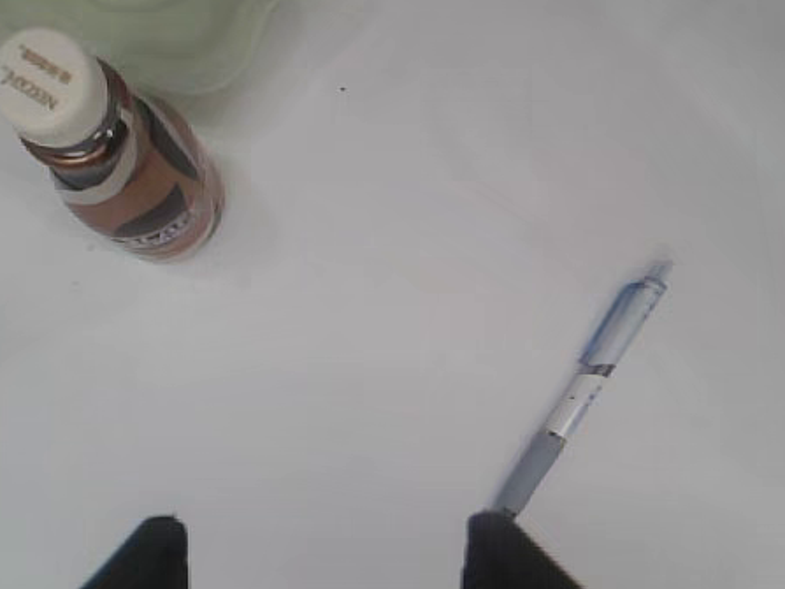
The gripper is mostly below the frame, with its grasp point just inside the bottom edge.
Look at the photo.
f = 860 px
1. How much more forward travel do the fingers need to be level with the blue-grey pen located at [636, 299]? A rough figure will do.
0.27 m
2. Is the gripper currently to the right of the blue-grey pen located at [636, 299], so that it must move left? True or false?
false
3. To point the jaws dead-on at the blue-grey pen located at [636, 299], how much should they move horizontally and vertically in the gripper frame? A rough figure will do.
right: 0.14 m / down: 0.05 m
